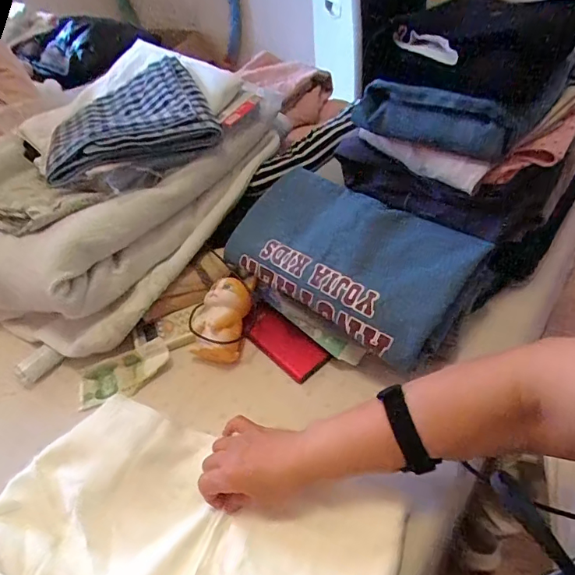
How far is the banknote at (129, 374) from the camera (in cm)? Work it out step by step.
Endpoints: (78, 394), (169, 356)
Physical span ≈ 13.0 cm
Span in the image = √((169 - 78)² + (394 - 356)²) = 99 px
Focal length ≈ 460 px
Distance from the camera = focal length · physical span / span in the image = 460 · 13.0 / 99 = 60.4 cm
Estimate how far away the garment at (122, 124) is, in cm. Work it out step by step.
Endpoints: (49, 184), (200, 89)
Physical span ≈ 27.0 cm
Span in the image = √((200 - 49)² + (184 - 89)²) = 178 px
Distance from the camera = focal length · physical span / span in the image = 460 · 27.0 / 178 = 69.8 cm
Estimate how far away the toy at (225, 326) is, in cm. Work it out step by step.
Endpoints: (230, 276), (209, 362)
Physical span ≈ 11.8 cm
Span in the image = √((230 - 209)² + (362 - 276)²) = 89 px
Distance from the camera = focal length · physical span / span in the image = 460 · 11.8 / 89 = 61.0 cm
